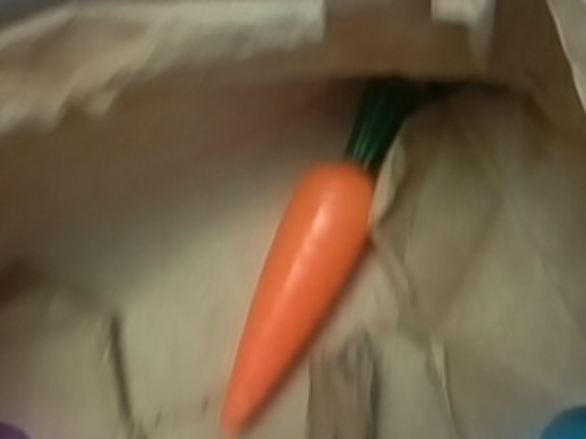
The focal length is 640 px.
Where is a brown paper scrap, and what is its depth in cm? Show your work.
Pixel: (344, 432)
Opposite edges: (307, 432), (376, 436)
Span in pixels = sqrt((376 - 307)**2 + (436 - 432)**2) = 69 px
Actual span ~ 2.3 cm
Distance from the camera = focal length * actual span / span in pixels = 640 * 2.3 / 69 = 21.3 cm
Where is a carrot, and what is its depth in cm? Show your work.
Pixel: (307, 288)
Opposite edges: (274, 239), (351, 273)
Span in pixels = sqrt((351 - 274)**2 + (273 - 239)**2) = 84 px
Actual span ~ 2.8 cm
Distance from the camera = focal length * actual span / span in pixels = 640 * 2.8 / 84 = 21.3 cm
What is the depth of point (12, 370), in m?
0.22
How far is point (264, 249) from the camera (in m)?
0.23
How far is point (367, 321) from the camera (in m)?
0.22
